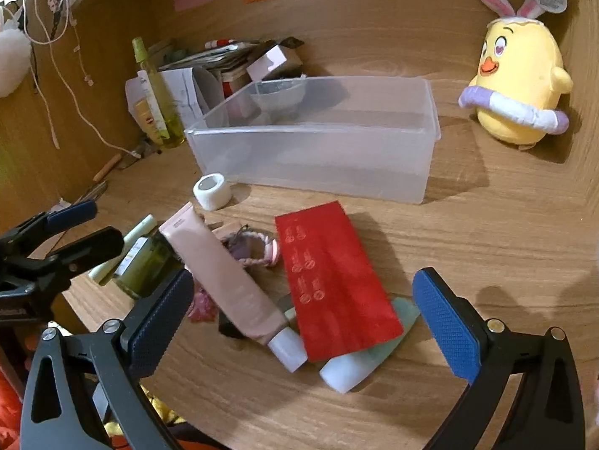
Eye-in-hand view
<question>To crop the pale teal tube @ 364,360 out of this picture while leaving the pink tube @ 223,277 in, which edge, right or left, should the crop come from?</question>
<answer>Right</answer>
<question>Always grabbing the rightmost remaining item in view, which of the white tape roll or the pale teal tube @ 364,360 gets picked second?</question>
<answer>The white tape roll</answer>
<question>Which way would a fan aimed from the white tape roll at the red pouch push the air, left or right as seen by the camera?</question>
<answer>Right</answer>
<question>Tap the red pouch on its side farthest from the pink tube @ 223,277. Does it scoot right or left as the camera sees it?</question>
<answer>Left</answer>
